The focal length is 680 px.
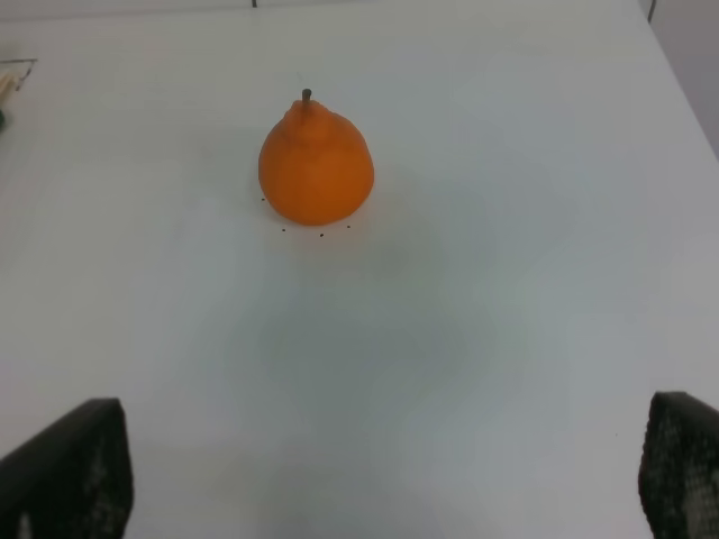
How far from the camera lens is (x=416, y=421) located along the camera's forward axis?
39.4 cm

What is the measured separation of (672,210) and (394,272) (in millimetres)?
211

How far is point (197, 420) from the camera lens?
39.9 centimetres

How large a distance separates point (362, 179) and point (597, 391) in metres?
0.210

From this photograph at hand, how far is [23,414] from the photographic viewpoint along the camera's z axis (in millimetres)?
406

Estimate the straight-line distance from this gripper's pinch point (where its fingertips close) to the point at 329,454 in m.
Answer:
0.273

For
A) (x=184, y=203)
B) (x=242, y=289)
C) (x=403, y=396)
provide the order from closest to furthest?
(x=403, y=396) < (x=242, y=289) < (x=184, y=203)

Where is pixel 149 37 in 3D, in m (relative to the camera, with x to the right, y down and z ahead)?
(-0.206, -0.227, 0.672)

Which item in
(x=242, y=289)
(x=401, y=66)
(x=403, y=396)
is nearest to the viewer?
(x=403, y=396)

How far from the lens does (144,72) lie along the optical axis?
2.079 ft

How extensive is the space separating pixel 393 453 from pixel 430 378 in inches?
2.09

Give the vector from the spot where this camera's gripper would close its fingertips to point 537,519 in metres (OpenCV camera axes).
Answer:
(0.088, 0.099, 0.236)

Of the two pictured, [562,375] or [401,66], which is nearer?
[562,375]

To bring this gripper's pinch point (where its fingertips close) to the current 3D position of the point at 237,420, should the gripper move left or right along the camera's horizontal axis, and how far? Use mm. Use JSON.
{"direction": "left", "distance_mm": 75}

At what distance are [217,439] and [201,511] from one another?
1.63 inches

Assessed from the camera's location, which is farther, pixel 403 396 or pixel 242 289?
pixel 242 289

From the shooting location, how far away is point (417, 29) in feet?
2.204

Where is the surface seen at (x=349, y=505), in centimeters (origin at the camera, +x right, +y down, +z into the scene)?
(-0.6, 12.4, 36.3)

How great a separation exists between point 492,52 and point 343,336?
34.8 cm

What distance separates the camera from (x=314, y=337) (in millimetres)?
436

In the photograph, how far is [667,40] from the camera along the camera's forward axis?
76.6 cm

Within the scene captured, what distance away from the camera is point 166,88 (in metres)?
0.617

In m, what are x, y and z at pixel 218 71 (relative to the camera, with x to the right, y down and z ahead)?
(-0.132, -0.184, 0.634)

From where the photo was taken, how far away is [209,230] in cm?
50.2

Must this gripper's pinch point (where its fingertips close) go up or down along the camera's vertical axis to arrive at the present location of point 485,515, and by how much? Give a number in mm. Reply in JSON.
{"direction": "down", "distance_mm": 98}

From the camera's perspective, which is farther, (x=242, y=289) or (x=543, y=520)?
(x=242, y=289)
